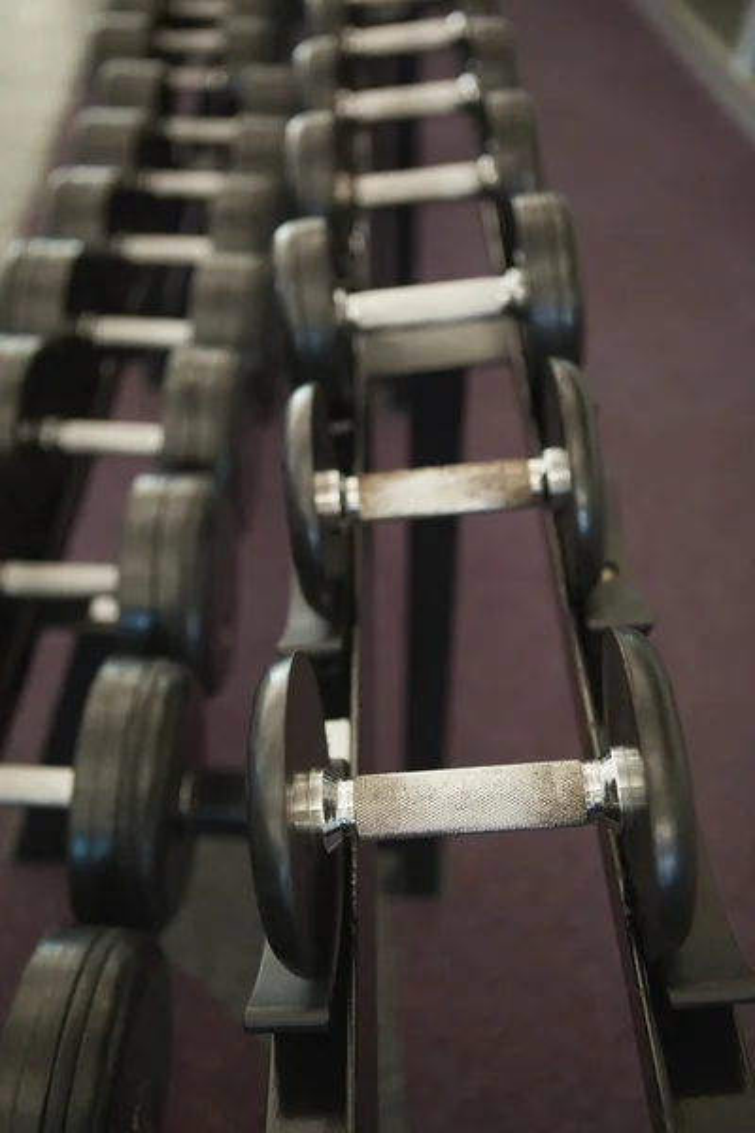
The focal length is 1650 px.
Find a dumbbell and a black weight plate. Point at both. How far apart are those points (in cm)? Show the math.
Dumbbell: at (467, 807), depth ≈ 89.2 cm
Black weight plate: at (663, 792), depth ≈ 82.7 cm
Offset in the image plane ≈ 9.7 cm
Depth offset = 89.2 - 82.7 = 6.5 cm
Total distance = √(offset in the image plane² + depth offset²) = √(9.7² + 6.5²) = 11.7 cm
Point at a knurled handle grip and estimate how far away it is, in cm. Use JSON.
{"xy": [470, 801], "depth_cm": 89.2}
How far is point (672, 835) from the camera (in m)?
0.818
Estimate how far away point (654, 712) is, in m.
0.847
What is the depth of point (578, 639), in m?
1.050
